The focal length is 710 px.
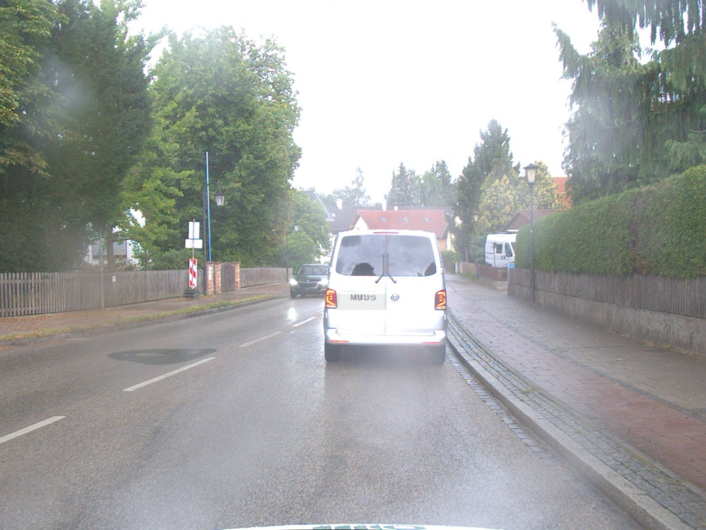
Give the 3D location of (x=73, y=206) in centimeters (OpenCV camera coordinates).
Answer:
(-722, -143, 1817)

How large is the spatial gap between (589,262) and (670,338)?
4.52 meters

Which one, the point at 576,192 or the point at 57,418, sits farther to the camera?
the point at 576,192

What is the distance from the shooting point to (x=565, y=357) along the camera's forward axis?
1037cm

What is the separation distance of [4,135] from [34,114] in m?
0.77

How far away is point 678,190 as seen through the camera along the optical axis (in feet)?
36.5

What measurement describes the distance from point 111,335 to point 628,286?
10.2 metres

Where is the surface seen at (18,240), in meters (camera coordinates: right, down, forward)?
(-8.00, -0.55, 16.83)

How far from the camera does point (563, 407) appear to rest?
22.9 feet

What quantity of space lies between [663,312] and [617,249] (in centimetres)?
221

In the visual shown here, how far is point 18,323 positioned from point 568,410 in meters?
13.1

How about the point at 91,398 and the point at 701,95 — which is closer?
the point at 91,398

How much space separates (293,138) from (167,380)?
40251mm

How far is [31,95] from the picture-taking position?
14.4 m

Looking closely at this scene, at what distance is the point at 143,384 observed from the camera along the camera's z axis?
877cm

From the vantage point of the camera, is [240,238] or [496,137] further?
[496,137]

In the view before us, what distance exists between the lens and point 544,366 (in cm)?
963

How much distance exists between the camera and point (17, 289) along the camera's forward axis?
1718 centimetres

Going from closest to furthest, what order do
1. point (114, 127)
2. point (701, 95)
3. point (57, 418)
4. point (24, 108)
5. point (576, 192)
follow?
point (57, 418)
point (701, 95)
point (24, 108)
point (114, 127)
point (576, 192)

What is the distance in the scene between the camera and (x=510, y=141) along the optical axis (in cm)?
5345

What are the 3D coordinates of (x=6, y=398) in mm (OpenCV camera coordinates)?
(-3777, 1390, 7672)

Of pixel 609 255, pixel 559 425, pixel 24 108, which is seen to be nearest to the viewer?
pixel 559 425

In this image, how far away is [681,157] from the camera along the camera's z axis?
12.6m
